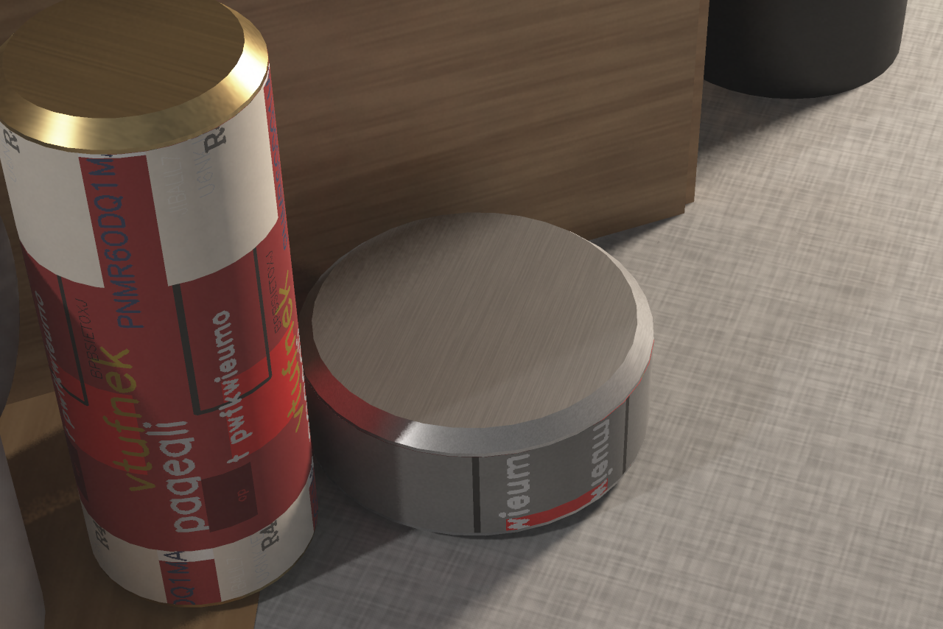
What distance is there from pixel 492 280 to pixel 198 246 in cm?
11.4

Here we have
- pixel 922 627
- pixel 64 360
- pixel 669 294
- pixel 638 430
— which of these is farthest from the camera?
pixel 669 294

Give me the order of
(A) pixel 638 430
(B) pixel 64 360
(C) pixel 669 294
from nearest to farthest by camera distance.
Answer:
(B) pixel 64 360 → (A) pixel 638 430 → (C) pixel 669 294

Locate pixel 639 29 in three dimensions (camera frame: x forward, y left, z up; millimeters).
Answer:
(472, -43, 73)

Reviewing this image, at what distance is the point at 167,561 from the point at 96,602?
0.028 m

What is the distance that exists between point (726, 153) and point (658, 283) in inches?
2.47

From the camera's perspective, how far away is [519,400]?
414 millimetres

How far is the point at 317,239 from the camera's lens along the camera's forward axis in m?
0.473

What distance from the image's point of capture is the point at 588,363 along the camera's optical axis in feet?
1.388

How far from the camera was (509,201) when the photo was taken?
1.611 feet

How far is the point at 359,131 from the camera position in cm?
45.7

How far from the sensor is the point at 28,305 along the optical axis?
450mm

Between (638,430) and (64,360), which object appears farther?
(638,430)

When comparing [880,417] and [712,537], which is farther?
[880,417]

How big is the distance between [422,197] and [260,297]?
119 millimetres

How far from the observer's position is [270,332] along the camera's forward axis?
1.228ft

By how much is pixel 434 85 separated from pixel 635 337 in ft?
0.272

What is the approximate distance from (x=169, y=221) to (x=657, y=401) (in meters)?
0.165

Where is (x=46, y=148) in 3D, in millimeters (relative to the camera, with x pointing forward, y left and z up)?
(330, 76, 30)

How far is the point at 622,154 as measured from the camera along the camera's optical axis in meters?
0.497

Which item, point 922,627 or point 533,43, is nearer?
point 922,627

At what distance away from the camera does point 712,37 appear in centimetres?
55.8

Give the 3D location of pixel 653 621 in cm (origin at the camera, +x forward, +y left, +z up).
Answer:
(41.1, -4.0, -6.8)
